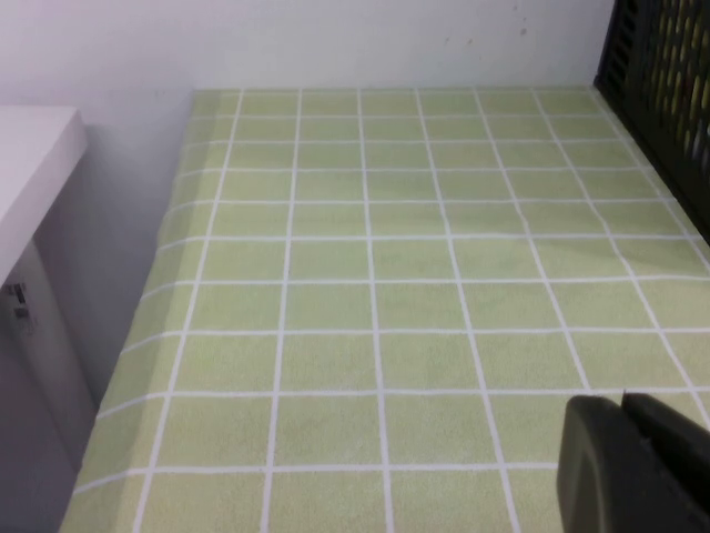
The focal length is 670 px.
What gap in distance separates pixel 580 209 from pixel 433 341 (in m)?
0.15

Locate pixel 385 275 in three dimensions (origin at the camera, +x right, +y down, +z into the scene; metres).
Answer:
(0.016, 0.002, 0.370)

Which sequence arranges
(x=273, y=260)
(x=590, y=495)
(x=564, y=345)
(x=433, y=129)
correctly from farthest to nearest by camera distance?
1. (x=433, y=129)
2. (x=273, y=260)
3. (x=564, y=345)
4. (x=590, y=495)

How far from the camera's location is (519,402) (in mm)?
303

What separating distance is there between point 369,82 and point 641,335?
1.034ft

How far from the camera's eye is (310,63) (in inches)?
21.34

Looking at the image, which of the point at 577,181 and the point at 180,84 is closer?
the point at 577,181

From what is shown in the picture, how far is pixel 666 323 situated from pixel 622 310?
0.069 feet

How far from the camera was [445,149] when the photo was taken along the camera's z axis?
47.9 cm

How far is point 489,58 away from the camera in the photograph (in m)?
0.55

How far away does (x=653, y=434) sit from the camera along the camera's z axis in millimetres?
98

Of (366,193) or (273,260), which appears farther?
(366,193)

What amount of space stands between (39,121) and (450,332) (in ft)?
1.21

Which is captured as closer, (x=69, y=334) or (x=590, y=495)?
(x=590, y=495)

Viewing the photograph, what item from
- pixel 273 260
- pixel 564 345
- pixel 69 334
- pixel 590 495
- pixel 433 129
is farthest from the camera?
pixel 69 334

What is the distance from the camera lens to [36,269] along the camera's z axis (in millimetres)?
593

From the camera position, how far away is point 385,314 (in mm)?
346

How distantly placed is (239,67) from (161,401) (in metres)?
0.33

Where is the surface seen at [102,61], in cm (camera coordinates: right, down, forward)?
(-19.8, -16.4, 53.0)

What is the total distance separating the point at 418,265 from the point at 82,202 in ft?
1.20

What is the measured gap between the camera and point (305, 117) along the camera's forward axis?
1.683 feet

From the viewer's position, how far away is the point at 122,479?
271mm

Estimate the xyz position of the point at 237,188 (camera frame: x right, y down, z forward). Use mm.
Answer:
(-77, -54, 435)
